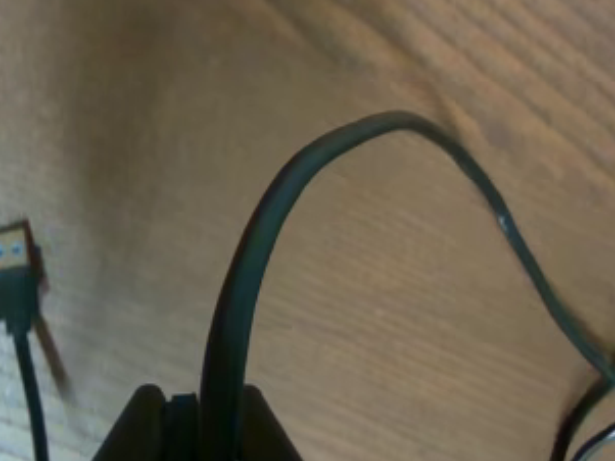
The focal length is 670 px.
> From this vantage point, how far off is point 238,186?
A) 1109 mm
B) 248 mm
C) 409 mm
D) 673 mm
B) 248 mm
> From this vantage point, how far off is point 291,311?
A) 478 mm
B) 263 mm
B) 263 mm
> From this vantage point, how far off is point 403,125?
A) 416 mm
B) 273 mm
B) 273 mm
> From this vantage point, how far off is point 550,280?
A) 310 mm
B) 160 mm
A) 310 mm
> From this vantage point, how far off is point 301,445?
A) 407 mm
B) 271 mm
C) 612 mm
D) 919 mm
B) 271 mm
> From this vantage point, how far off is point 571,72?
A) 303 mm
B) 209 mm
A) 303 mm
